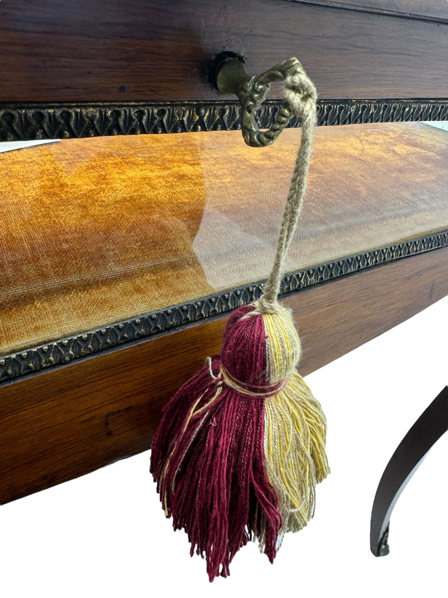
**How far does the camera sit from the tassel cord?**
approx. 248 millimeters

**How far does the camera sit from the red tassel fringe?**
approx. 278 millimeters

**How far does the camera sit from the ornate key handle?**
approx. 250 millimeters

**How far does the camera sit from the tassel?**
approx. 279 millimeters

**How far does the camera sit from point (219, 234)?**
approx. 332 millimeters

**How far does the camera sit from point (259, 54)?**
approx. 260 millimeters

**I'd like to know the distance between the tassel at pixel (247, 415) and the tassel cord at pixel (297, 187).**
approx. 80 millimeters

